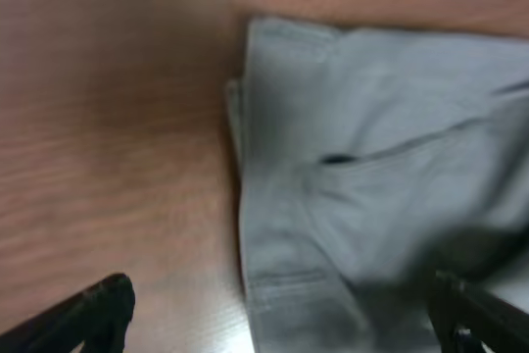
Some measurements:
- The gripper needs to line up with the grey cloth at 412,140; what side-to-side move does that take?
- Right: 9.8 cm
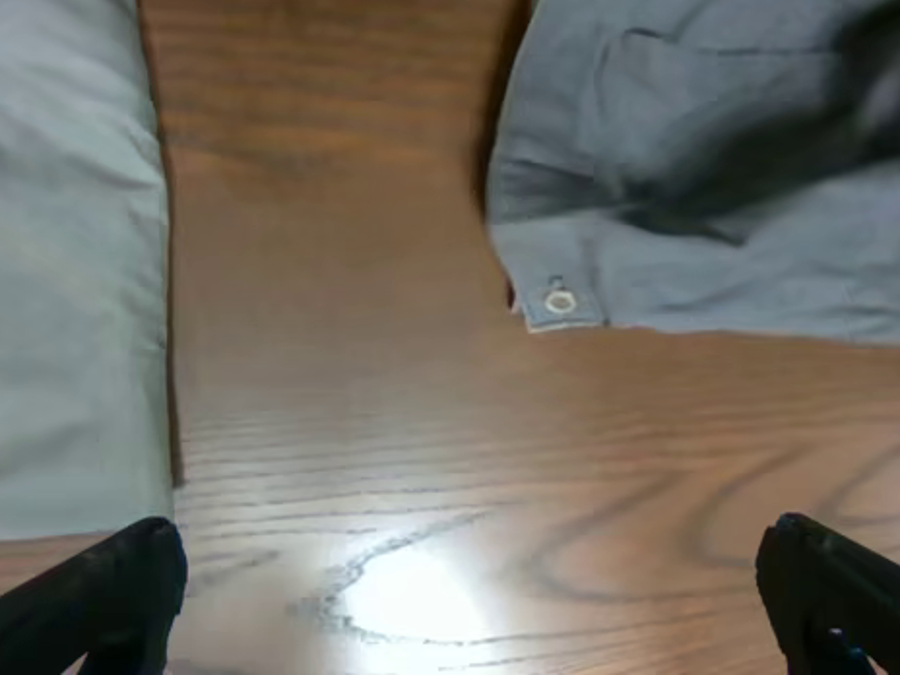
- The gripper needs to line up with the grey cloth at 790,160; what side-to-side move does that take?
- Right: 16.4 cm
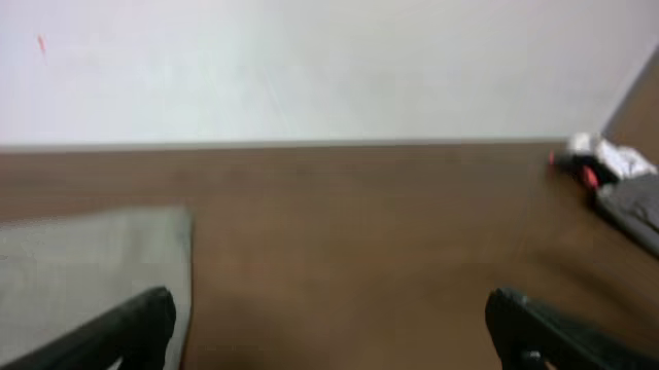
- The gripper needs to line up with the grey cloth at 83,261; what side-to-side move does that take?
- Left: 26.1 cm
